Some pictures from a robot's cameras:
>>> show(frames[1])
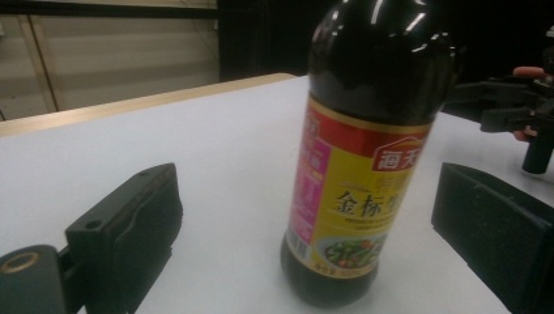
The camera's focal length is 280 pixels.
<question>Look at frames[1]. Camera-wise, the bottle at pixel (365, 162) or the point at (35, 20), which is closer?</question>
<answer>bottle at pixel (365, 162)</answer>
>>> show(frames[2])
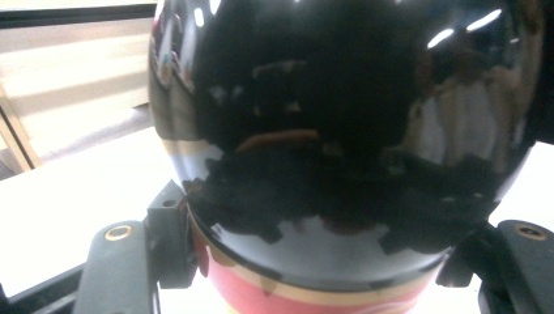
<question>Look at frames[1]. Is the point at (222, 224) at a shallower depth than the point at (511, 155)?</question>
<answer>Yes</answer>
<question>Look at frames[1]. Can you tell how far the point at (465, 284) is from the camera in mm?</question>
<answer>211</answer>
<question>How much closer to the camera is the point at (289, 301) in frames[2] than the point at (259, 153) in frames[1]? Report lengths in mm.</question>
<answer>280</answer>
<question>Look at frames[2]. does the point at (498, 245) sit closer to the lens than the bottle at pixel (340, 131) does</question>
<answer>No</answer>
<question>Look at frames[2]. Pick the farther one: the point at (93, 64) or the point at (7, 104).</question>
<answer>point at (93, 64)</answer>
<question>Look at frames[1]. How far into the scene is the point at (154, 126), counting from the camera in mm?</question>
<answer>380</answer>
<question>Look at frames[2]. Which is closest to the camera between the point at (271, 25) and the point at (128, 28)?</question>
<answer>point at (271, 25)</answer>
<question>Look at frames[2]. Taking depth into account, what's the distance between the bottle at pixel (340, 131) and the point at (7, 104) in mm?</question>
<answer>1448</answer>
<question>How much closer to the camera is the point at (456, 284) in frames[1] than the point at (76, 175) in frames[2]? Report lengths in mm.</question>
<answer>92</answer>
